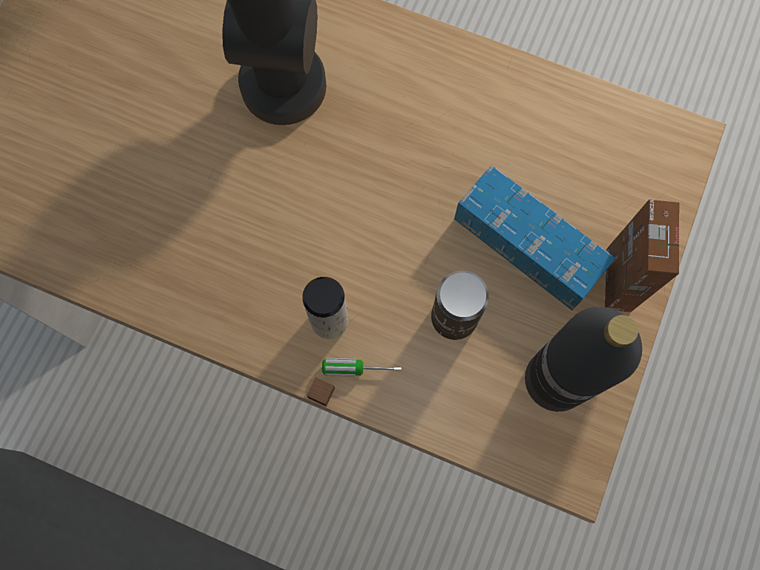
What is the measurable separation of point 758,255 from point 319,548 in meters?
1.365

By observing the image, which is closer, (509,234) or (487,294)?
(487,294)

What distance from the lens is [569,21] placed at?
231.0 cm

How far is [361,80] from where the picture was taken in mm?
1224

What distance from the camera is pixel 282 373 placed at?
1099 millimetres

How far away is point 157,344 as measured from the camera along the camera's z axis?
2.046 m

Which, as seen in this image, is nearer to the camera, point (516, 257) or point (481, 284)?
point (481, 284)

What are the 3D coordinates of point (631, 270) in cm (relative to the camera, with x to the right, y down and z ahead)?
(31.9, -1.8, 101.2)

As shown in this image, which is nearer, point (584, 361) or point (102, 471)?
point (584, 361)

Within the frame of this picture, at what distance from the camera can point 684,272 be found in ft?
6.890

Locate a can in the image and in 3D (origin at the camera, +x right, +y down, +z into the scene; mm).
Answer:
[459, 304], at (99, 25, 1000)

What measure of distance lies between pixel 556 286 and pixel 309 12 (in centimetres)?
49.1

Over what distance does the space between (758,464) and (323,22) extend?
1.510 meters

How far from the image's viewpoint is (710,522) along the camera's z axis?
192.6cm

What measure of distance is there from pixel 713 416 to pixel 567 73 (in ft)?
3.772

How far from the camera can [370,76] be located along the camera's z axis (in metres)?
1.225

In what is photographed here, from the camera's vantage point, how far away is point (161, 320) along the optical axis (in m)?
1.119

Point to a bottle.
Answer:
(584, 359)

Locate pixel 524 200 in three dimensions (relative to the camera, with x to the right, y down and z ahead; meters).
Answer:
(0.199, -0.117, 1.100)
